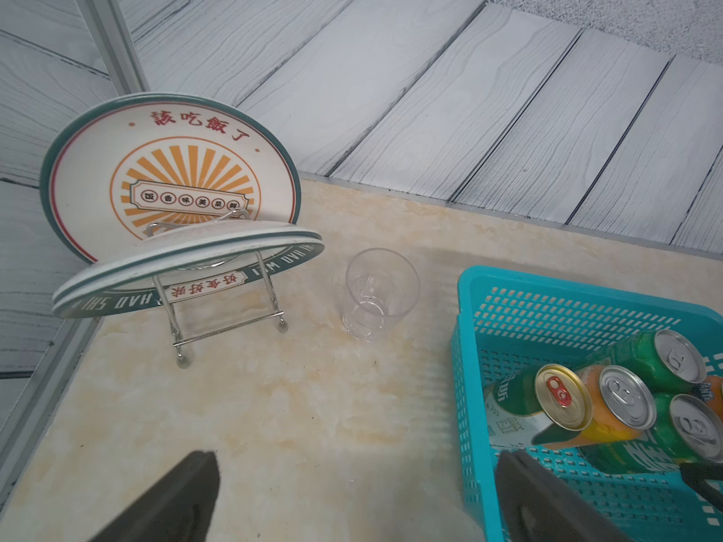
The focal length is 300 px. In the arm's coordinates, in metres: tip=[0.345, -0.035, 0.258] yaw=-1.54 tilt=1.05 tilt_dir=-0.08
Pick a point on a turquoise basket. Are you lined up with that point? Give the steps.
Turquoise basket: at (529, 319)
Spot straight below the gripper: (301, 480)
Gap right in the image ≈ 0.262 m
Gap up in the image ≈ 0.159 m
Image right, in the arm's axes = (cos(yaw), sin(yaw)) = (cos(-1.54), sin(-1.54)) = (0.031, -1.000)
Image up, in the arm's axes = (-sin(yaw), cos(yaw)) = (1.000, 0.031)
Move = gap right * image right + gap up * image up = 0.262 * (0.031, -1.000) + 0.159 * (1.000, 0.031) = (0.167, -0.257) m
Goal = tip + move = (0.345, -0.035) + (0.167, -0.257) = (0.512, -0.292) m
Length of the move = sqrt(0.167^2 + (-0.257)^2) = 0.306 m
Lined up (within 0.02 m)? 0.306 >= 0.02, so no
